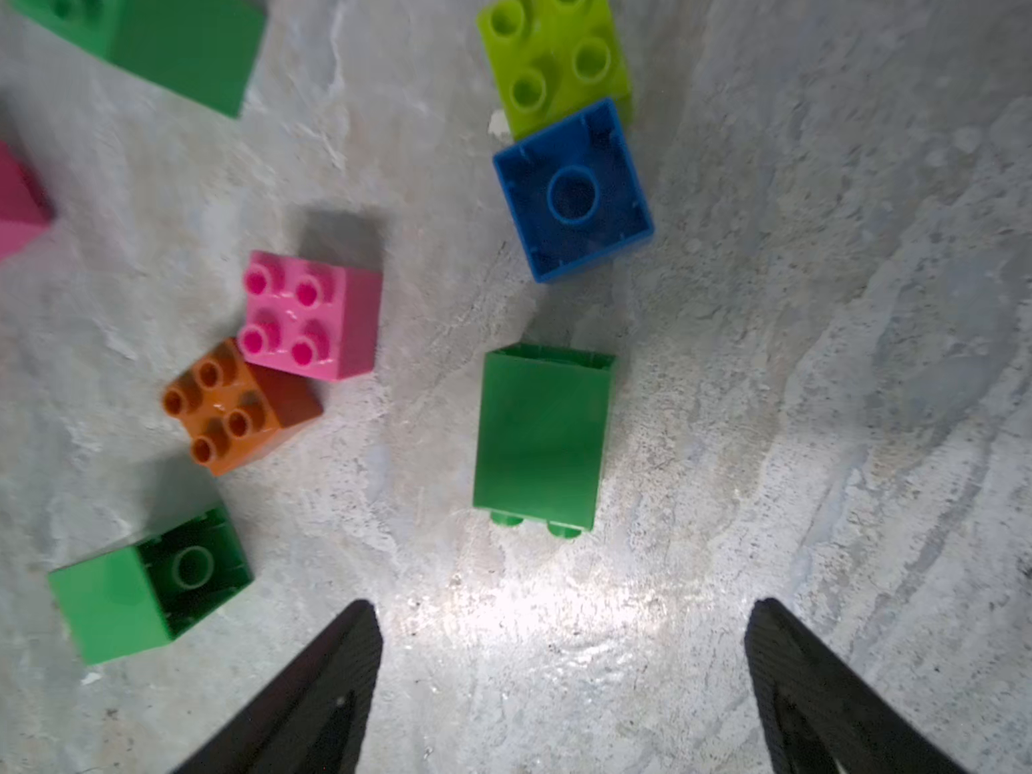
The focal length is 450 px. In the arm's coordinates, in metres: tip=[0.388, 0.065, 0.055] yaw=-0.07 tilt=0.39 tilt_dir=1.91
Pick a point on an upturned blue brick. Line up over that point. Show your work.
Upturned blue brick: at (571, 191)
Going straight down, the gripper lands at: (582, 514)
Gap right in the picture ≈ -0.002 m
Gap up in the picture ≈ 0.091 m
Picture right, in the arm's axes = (cos(yaw), sin(yaw)) = (cos(-0.07), sin(-0.07)) = (0.998, -0.070)
Picture up, in the arm's axes = (-sin(yaw), cos(yaw)) = (0.070, 0.998)
Move = gap right * picture right + gap up * picture up = -0.002 * (0.998, -0.070) + 0.091 * (0.070, 0.998) = (0.004, 0.091) m
Target = tip + move = (0.388, 0.065) + (0.004, 0.091) = (0.392, 0.156) m
Distance to move = sqrt(0.004^2 + 0.091^2) = 0.091 m
Lined up already (within 0.02 m)? 0.091 >= 0.02, so no
